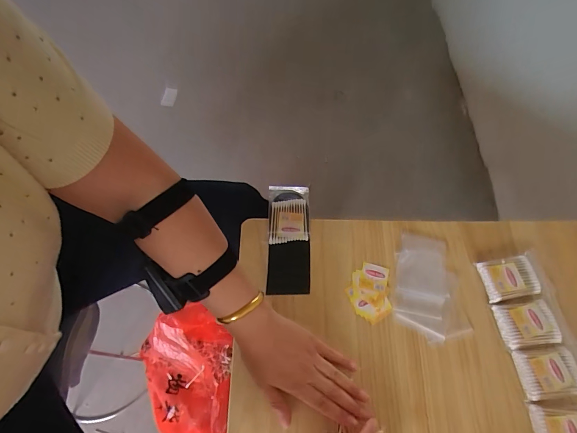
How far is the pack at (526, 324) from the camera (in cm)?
45.8
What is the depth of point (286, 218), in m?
0.538
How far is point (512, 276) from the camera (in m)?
0.483
